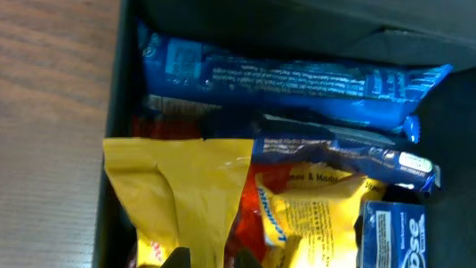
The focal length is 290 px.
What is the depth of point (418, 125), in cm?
18.6
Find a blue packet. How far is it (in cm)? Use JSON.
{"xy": [367, 96], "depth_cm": 15.6}
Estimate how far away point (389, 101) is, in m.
0.157
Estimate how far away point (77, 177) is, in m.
0.185
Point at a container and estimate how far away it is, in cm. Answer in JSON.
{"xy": [278, 28], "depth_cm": 14.1}
